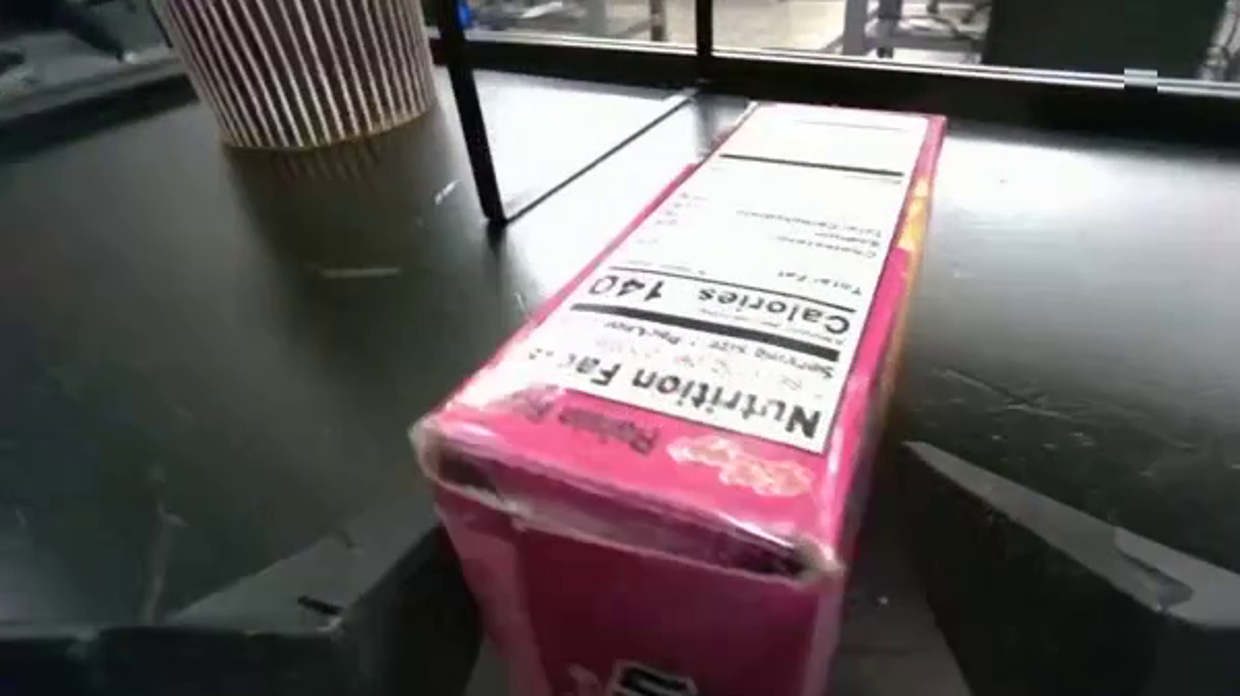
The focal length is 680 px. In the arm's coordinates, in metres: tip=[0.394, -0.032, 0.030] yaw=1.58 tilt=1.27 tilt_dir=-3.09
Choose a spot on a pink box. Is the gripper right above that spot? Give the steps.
Pink box: at (703, 391)
Spot straight below the gripper: (722, 483)
Error right in the image ≈ -0.001 m
Error up in the image ≈ -0.019 m, ignoring height (the point only appears above the landing spot because of the viewpoint)
Image right, in the arm's axes = (cos(yaw), sin(yaw)) = (cos(1.58), sin(1.58)) = (-0.009, 1.000)
Image up, in the arm's axes = (-sin(yaw), cos(yaw)) = (-1.000, -0.009)
Move = error right × image right + error up × image up = -0.001 × (-0.009, 1.000) + (-0.019) × (-1.000, -0.009) = (0.019, -0.001) m
Target = tip + move = (0.394, -0.032) + (0.019, -0.001) = (0.413, -0.033) m
Length of the move = √(0.019² + (-0.001)²) = 0.019 m
Lined up (within 0.02 m)? 0.019 < 0.02, so yes
